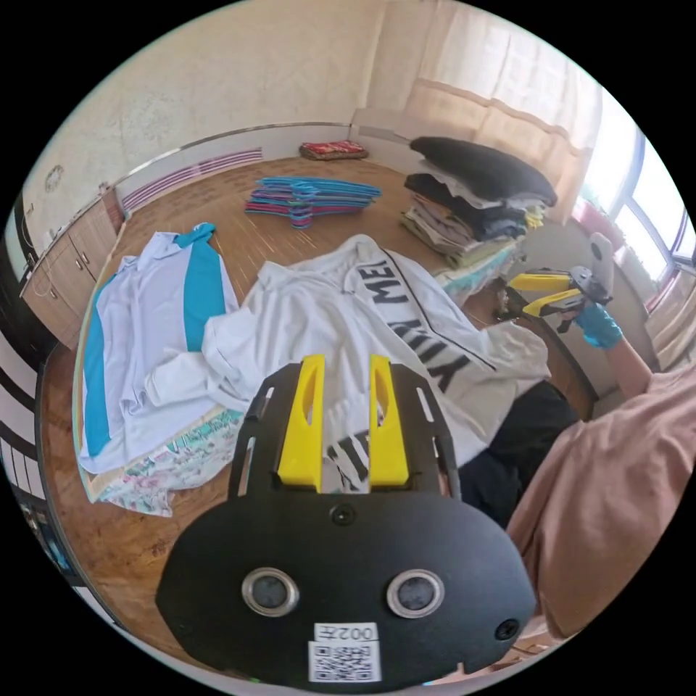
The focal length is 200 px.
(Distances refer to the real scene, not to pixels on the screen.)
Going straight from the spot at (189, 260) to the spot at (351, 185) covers 561 mm.
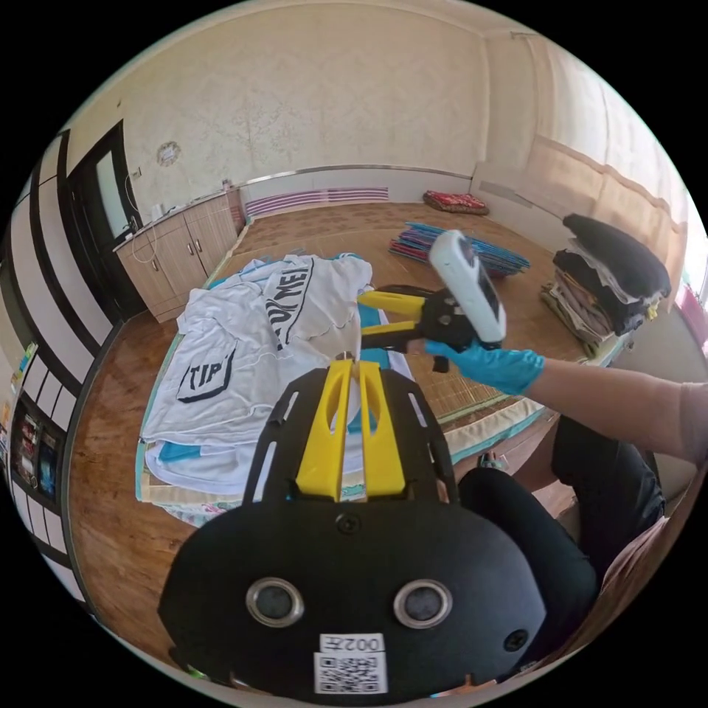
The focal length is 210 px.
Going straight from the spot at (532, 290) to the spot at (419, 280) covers 476 mm.
